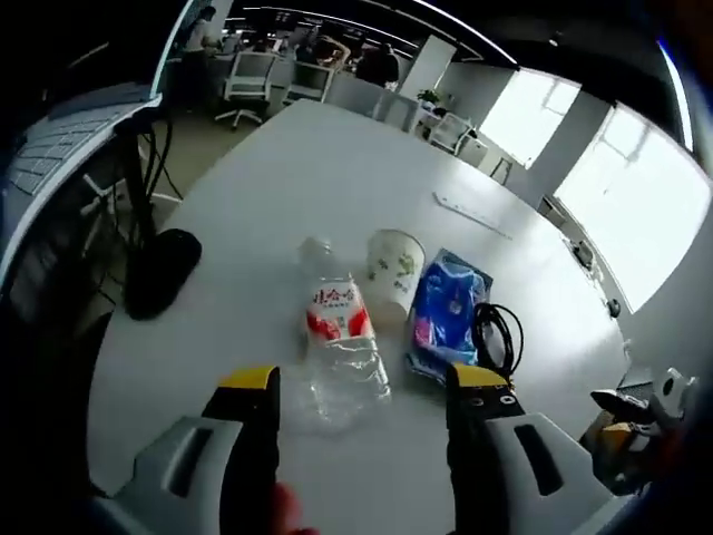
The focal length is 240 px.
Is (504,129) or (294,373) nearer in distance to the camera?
(294,373)

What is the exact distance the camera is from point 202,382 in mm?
134

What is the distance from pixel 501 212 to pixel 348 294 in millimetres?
752

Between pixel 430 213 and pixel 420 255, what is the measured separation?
238 millimetres

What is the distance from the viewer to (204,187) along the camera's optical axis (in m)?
0.26

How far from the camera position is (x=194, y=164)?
55.40 inches

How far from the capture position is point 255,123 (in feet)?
7.25

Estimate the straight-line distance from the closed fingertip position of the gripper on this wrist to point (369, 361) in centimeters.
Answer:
3.3

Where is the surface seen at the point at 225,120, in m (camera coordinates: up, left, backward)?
(1.718, 1.638, -2.049)

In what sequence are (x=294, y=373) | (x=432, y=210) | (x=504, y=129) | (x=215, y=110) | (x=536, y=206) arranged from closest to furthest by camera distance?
(x=294, y=373) → (x=432, y=210) → (x=536, y=206) → (x=215, y=110) → (x=504, y=129)

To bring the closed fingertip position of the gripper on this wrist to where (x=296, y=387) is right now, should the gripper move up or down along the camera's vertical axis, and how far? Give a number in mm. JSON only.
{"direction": "down", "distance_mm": 47}

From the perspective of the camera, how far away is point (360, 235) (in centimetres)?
31.8

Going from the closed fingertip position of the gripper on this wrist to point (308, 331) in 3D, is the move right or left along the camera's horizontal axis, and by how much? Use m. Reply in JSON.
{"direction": "left", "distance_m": 0.037}

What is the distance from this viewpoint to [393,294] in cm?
20.1

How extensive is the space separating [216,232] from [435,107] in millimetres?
3778

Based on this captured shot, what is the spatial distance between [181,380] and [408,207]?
1.393ft

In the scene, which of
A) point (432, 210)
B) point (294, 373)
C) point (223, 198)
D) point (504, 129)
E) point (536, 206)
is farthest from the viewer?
point (504, 129)

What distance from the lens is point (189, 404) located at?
11.9cm

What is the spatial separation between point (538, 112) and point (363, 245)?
163.58 inches

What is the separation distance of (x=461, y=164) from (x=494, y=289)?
78.5 cm

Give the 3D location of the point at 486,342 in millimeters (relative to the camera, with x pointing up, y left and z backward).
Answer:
(-99, -158, -263)

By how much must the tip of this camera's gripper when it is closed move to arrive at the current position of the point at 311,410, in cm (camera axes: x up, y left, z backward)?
(-6.4, 3.9, -3.4)

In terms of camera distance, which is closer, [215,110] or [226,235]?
[226,235]

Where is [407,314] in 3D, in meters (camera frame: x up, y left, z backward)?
(-0.044, -0.039, -0.206)

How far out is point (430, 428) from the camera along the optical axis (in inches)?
7.00

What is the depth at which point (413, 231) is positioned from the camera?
14.94 inches

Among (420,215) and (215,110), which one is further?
(215,110)
